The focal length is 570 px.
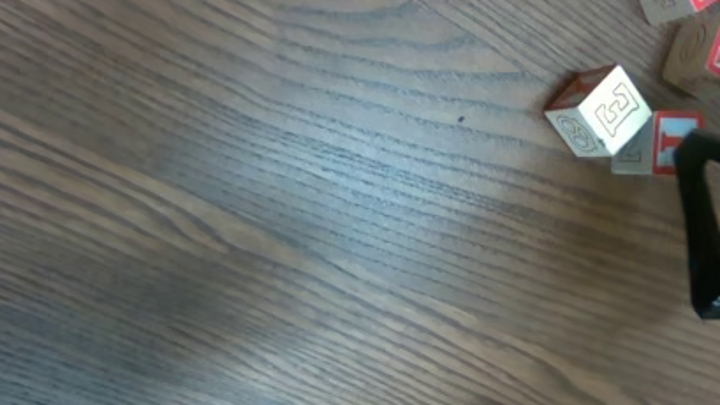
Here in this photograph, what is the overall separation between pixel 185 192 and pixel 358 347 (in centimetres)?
10.5

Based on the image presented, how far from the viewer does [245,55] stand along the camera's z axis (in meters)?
0.249

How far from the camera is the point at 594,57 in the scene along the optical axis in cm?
28.9

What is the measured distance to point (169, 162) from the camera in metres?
0.244

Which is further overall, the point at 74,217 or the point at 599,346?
the point at 599,346

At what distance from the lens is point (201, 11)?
0.243 meters

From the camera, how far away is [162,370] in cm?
24.8

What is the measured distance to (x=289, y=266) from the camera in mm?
259

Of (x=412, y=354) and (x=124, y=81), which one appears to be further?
(x=412, y=354)

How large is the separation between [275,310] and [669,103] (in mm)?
233

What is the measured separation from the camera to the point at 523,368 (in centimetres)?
29.2

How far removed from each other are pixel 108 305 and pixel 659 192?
280 millimetres

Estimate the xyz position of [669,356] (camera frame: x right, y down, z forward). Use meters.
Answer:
(0.179, 0.089, 0.315)

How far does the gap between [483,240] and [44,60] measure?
0.203 m

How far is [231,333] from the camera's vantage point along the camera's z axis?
254 mm

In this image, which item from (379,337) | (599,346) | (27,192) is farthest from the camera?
(599,346)

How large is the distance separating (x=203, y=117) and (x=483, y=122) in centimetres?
12.8

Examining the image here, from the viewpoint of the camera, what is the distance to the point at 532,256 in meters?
0.288

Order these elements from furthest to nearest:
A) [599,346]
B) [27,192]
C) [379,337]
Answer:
[599,346], [379,337], [27,192]

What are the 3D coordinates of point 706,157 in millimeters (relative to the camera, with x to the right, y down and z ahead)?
(142, -18, 229)

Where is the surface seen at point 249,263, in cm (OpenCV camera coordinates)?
(-4.9, 2.7, 25.4)

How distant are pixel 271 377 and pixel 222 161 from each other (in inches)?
3.94

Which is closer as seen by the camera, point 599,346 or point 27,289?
point 27,289
